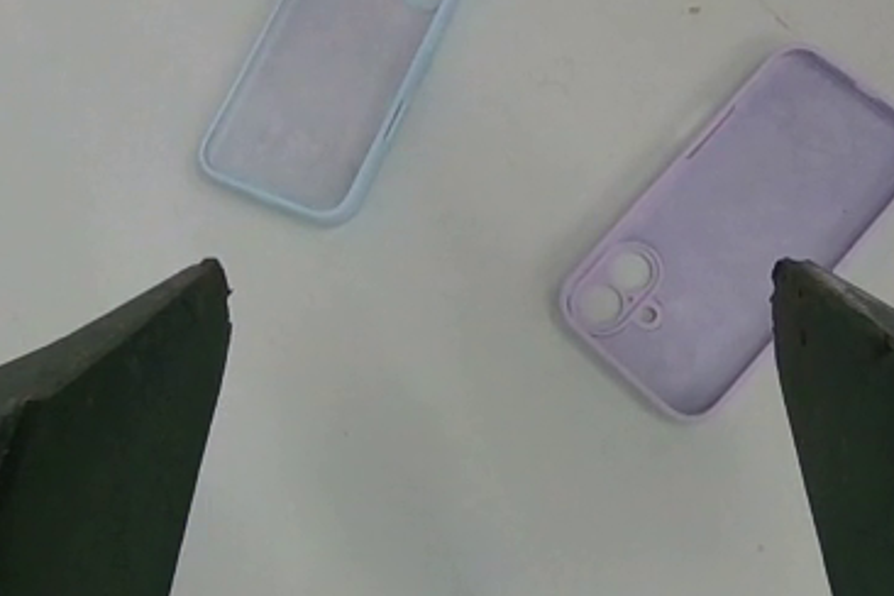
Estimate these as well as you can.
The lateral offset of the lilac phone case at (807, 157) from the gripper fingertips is 4.8 in to the right.
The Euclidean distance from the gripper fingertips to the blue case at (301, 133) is 11.1 in.
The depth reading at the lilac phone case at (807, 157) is 15.0 in.
